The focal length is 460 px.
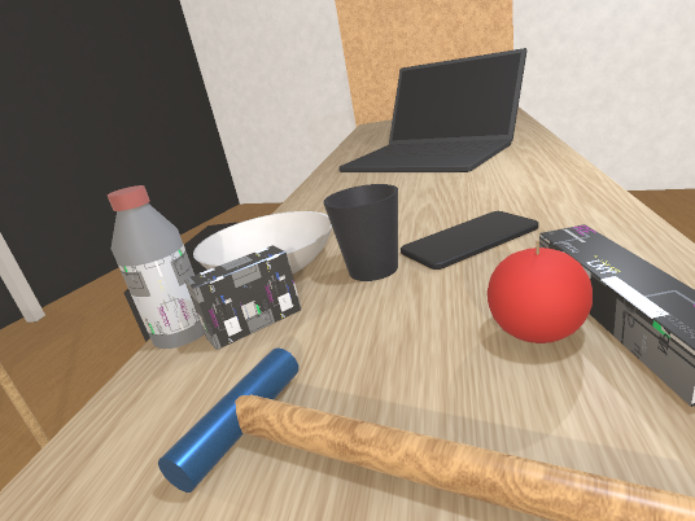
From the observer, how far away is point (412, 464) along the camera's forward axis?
0.231m

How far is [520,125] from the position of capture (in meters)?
1.121

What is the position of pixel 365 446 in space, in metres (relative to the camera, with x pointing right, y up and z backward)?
(0.010, -0.102, -0.246)

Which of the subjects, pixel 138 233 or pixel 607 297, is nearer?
pixel 607 297

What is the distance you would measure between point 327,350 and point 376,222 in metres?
0.140

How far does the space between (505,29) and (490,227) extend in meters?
1.201

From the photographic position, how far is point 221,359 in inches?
15.57

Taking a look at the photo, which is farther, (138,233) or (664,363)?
(138,233)

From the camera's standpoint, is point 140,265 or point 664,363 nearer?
point 664,363

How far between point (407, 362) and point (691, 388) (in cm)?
17.6

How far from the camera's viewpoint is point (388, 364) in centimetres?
34.4

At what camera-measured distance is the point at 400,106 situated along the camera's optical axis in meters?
1.117

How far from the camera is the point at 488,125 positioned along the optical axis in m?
0.972

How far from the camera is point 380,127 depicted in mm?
1501

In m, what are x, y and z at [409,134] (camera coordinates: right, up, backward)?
(0.147, 0.299, -1.093)

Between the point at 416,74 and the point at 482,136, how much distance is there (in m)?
0.247

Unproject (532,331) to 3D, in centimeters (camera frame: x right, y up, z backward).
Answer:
(12.7, -4.9, -30.8)

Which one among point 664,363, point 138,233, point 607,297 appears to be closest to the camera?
point 664,363

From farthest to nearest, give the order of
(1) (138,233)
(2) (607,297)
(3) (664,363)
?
(1) (138,233) > (2) (607,297) > (3) (664,363)

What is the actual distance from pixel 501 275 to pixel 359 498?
0.578 feet

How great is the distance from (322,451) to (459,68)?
0.974 metres

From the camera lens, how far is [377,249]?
0.463 m

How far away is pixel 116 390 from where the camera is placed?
38.2cm
